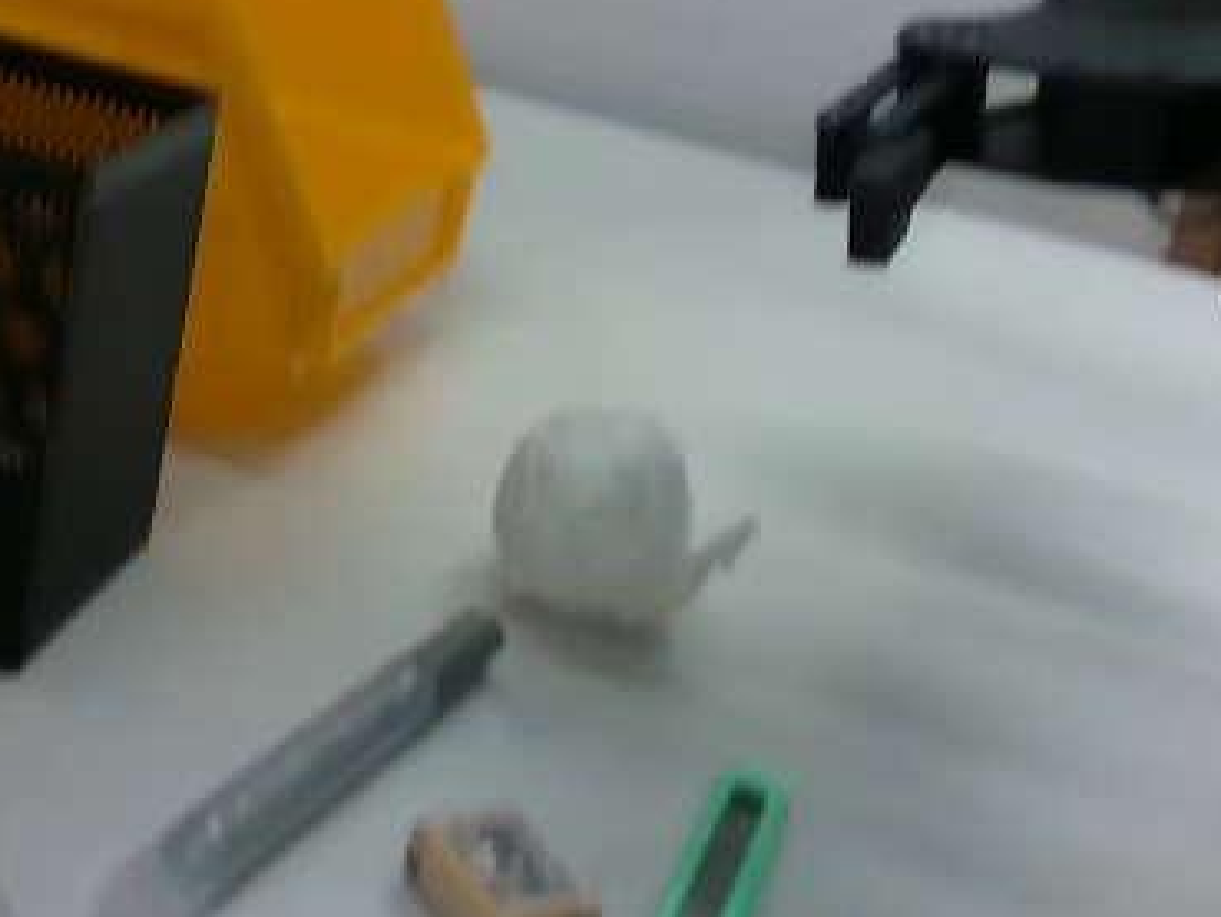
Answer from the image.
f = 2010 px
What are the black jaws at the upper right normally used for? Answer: Gripping and picking up objects
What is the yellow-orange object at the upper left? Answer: It looks like a plastic storage bin.
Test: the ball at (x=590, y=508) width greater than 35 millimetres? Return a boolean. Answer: True
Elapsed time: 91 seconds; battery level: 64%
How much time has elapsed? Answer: The elapsed time is 91 seconds.
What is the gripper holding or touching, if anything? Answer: The gripper isn't holding or touching anything.
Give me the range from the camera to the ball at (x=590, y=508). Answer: Approx. 445 millimetres.
